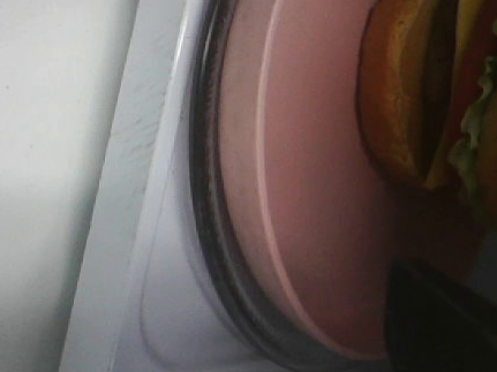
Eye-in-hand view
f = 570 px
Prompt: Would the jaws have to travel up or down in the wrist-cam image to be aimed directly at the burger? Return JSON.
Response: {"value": "up"}

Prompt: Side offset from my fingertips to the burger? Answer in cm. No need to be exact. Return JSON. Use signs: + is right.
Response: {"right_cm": 10}

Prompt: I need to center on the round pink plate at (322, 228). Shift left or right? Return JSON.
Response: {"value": "right"}

